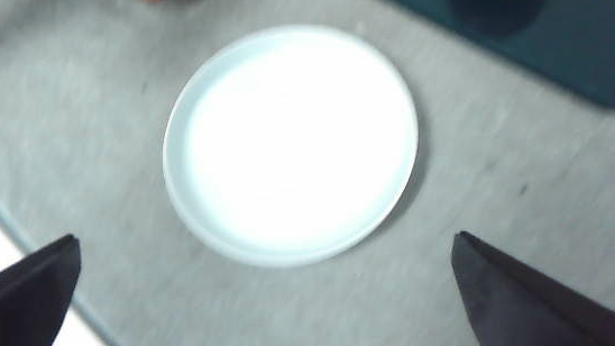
In this image, is the plate near 291,143 narrower than 10 inches?
A. No
B. Yes
B.
the depth at the plate near 291,143?
A. 4.2 inches
B. 14.9 inches
C. 2.2 inches
D. 7.9 inches
B.
how far between the tray near 571,17 and the plate near 291,143
A. 8.7 inches
B. 20.5 inches
C. 13.4 inches
D. 31.3 inches
A.
